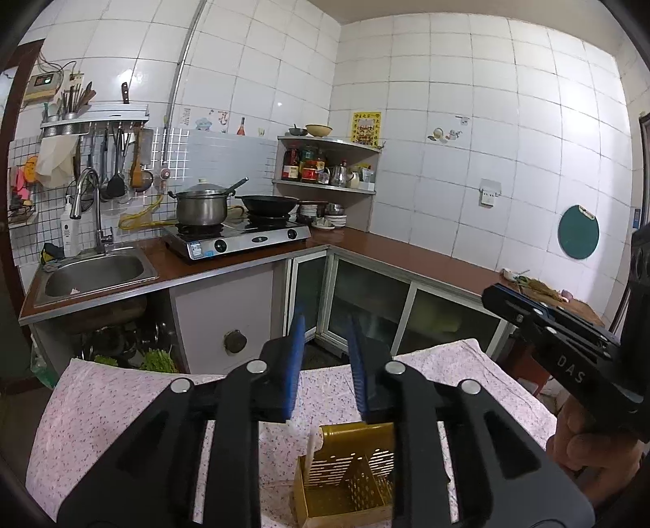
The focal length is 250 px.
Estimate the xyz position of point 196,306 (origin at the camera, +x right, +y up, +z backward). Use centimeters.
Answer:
(-51.5, -19.0, -90.3)

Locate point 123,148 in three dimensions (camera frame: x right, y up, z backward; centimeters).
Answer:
(-92.7, 51.0, -79.0)

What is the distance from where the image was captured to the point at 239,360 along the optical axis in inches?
47.57

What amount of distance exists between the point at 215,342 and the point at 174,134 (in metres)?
1.08

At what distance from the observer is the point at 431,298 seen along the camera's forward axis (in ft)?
3.72

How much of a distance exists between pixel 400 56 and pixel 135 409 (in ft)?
7.66

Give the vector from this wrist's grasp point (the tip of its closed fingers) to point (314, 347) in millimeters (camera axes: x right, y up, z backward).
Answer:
(-67, -556, -1490)

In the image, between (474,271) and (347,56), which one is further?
(347,56)

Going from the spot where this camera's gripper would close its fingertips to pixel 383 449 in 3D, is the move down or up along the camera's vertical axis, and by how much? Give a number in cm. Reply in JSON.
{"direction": "down", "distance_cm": 17.7}

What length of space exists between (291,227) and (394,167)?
920mm

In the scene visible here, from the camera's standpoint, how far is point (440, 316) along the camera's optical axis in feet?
3.73

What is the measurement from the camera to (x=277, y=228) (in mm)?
1233

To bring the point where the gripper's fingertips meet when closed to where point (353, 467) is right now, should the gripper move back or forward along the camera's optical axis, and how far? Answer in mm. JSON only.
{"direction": "forward", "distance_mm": 88}

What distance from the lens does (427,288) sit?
43.81 inches

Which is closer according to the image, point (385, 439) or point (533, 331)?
point (533, 331)

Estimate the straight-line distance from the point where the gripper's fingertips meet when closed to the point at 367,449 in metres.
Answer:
0.19

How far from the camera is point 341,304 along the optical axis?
151.5 centimetres

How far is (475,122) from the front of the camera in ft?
4.08

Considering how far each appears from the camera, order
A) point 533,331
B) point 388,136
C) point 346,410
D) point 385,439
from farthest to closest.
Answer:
1. point 388,136
2. point 346,410
3. point 385,439
4. point 533,331

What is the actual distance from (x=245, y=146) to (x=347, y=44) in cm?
141.7

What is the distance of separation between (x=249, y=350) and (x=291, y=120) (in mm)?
1575

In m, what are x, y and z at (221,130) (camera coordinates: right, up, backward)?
(-0.609, 0.760, -1.250)

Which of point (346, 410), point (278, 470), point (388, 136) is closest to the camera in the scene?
point (278, 470)

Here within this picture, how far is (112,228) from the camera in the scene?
81.7cm

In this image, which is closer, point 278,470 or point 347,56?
point 278,470

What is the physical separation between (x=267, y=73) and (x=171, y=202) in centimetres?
105.6

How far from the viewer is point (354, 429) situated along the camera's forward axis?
20.1 centimetres
